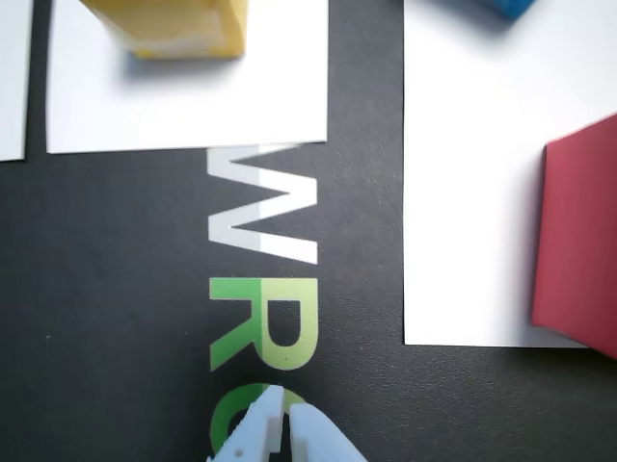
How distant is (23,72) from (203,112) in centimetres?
7.0

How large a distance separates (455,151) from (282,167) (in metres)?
0.058

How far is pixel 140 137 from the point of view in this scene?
122mm

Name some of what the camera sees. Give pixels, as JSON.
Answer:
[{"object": "green lettering", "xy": [255, 322]}]

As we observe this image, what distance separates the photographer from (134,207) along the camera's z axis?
12.4cm

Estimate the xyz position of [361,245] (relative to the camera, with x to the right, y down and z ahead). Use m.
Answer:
(0.028, -0.002, 0.119)

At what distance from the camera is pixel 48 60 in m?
0.121

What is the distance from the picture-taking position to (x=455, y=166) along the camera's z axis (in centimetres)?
11.3

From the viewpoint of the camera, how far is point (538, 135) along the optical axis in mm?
109

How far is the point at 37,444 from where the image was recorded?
0.455 ft

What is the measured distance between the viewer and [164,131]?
0.396 ft

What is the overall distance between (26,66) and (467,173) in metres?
0.162

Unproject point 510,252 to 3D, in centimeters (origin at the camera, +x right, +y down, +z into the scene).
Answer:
(7.8, 0.0, 11.5)

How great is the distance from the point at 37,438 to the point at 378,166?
0.174 meters

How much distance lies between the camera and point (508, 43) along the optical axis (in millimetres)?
105
